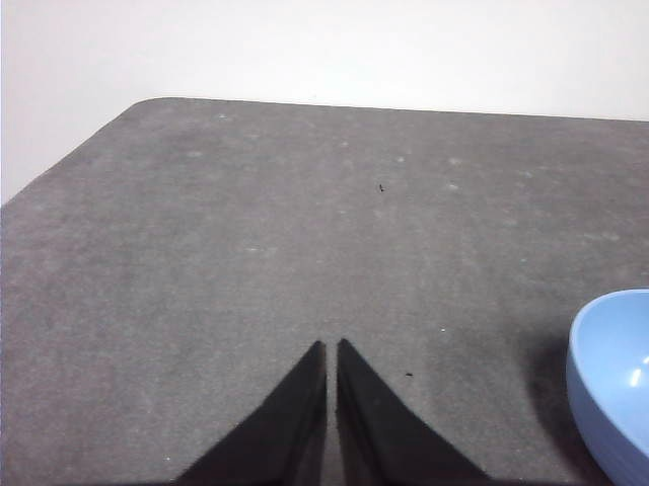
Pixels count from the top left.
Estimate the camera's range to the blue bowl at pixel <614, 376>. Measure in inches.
10.3 in
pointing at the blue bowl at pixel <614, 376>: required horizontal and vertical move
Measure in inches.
right by 6.2 in; down by 3.6 in
